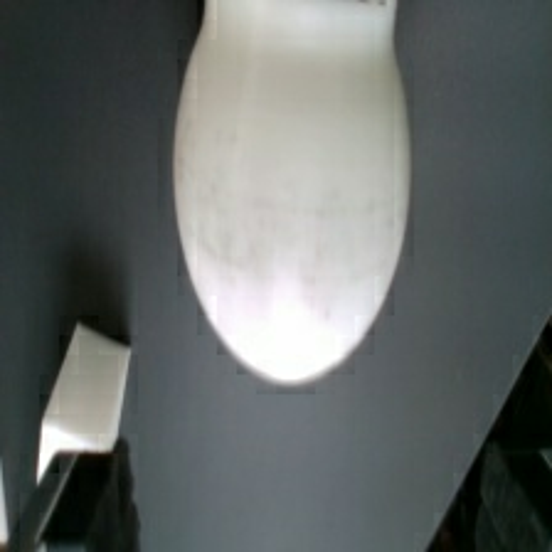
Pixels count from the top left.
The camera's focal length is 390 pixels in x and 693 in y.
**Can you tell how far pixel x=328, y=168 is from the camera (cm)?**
Close to 7.9 centimetres.

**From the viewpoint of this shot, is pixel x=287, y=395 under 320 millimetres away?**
yep

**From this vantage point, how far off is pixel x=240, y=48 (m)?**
Depth: 0.080 metres.

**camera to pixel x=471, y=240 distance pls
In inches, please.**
About 5.9 inches.

